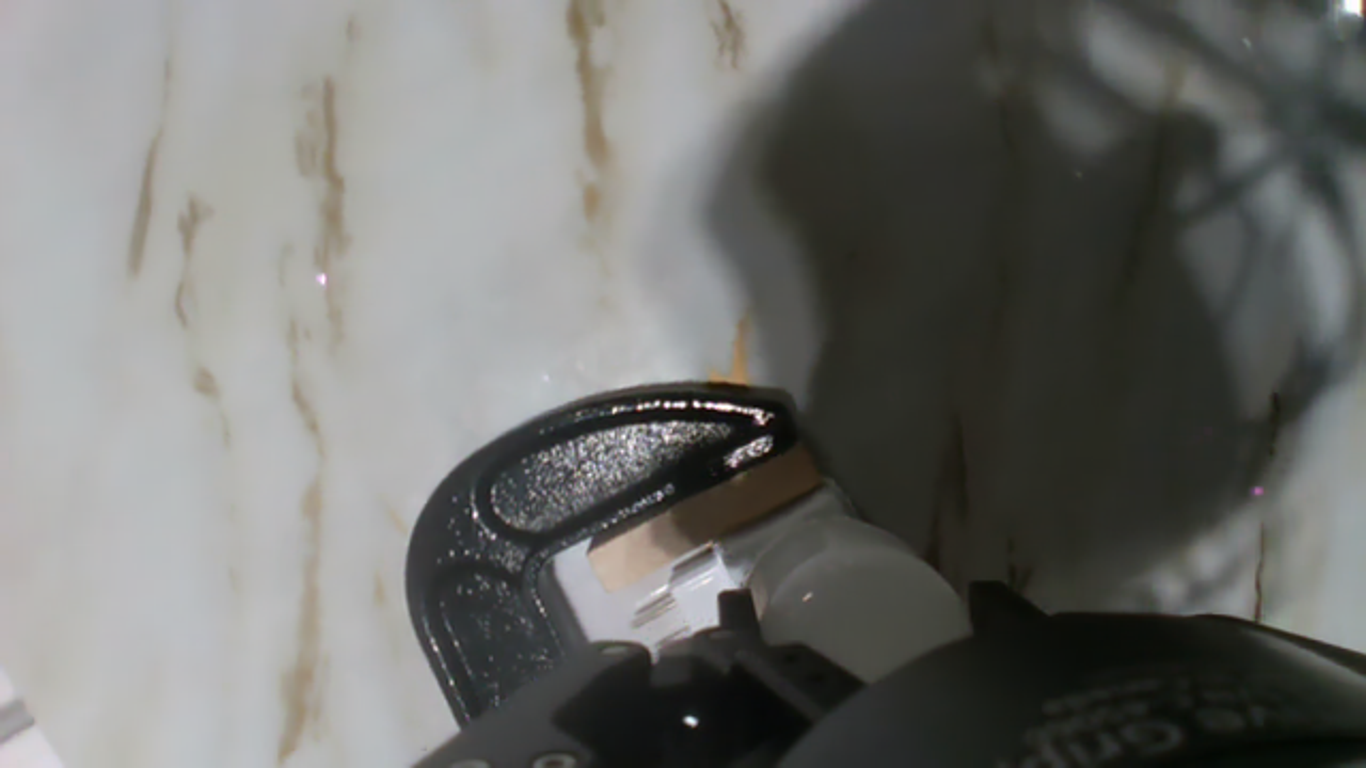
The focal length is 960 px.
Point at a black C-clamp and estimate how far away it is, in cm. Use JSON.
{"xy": [566, 513], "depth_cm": 30.9}
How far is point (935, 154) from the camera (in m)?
0.321
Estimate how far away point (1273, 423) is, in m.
0.323
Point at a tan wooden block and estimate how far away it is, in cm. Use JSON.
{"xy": [694, 513], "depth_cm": 30.1}
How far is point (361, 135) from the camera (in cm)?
32.1
